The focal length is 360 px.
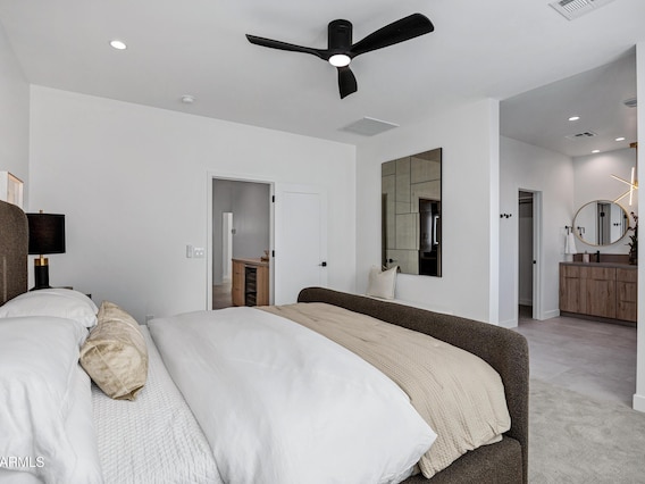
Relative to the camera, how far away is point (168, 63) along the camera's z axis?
296 centimetres

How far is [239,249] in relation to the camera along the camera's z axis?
370 inches

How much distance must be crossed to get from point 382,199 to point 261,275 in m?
2.18

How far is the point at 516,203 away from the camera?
17.6 feet

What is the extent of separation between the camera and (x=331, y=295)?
9.48 ft

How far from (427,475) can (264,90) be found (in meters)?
3.29

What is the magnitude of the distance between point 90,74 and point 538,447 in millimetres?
4375

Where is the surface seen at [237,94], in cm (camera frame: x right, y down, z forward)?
(-83, -145, 358)

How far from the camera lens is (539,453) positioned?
2.10 m

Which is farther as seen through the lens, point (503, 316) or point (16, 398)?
point (503, 316)

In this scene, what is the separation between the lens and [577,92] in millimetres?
3573

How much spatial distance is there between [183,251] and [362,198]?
2.58 meters

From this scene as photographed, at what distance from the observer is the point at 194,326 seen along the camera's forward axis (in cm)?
199

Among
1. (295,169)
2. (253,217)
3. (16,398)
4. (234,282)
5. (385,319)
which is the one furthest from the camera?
(253,217)

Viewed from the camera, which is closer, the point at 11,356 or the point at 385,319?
the point at 11,356

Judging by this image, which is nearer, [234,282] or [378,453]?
[378,453]

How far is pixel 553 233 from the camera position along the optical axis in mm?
5921

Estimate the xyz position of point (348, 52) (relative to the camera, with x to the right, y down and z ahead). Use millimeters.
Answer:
(164, -1213, 2324)

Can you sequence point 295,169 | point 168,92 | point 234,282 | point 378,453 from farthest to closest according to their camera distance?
point 234,282 > point 295,169 > point 168,92 > point 378,453

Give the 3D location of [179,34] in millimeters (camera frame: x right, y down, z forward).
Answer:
(-998, -1452, 2552)

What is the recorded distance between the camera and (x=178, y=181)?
4079 mm

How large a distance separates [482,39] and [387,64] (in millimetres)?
710

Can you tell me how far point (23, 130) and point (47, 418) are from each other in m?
3.28
